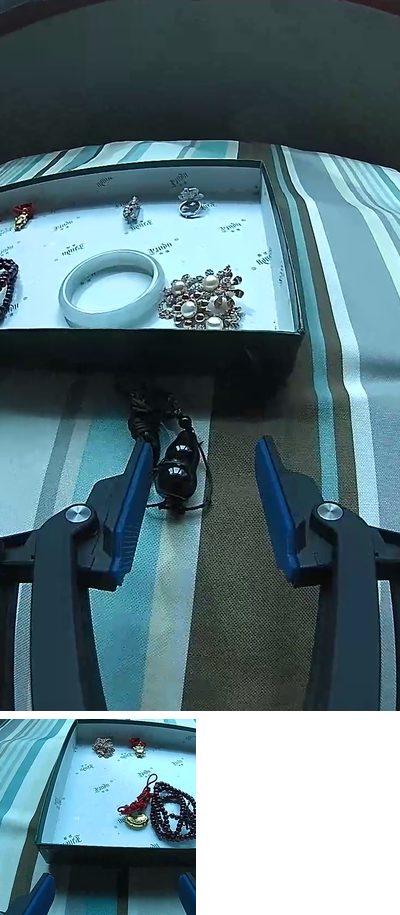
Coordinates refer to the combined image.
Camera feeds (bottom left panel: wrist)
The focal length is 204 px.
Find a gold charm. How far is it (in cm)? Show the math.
Pixel: (136, 820)
Opposite edges: (125, 820), (148, 820)
Span in the image = 148 - 125 = 23 px
Physical span ≈ 2.3 cm
Distance from the camera = focal length × physical span / span in the image = 204 × 2.3 / 23 = 20.4 cm
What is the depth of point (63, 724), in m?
0.363
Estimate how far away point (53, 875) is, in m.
0.166
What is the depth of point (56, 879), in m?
0.163
